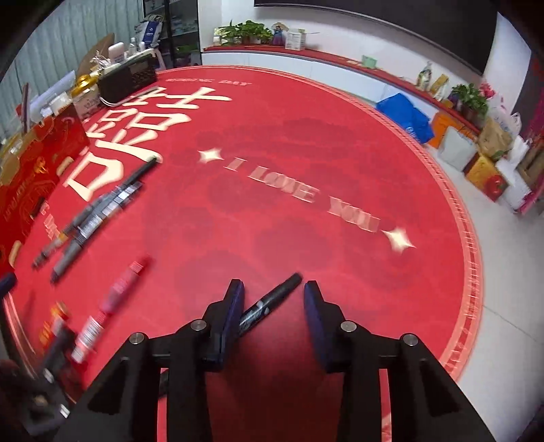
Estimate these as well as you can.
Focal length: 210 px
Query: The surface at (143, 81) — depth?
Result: ~34.3 cm.
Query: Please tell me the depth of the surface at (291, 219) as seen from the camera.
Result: ~16.0 cm.
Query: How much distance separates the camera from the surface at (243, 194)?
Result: ~17.2 cm.
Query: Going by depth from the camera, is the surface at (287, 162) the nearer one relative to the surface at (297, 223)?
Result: No.
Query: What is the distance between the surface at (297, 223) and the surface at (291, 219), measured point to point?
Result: ~0.6 cm.
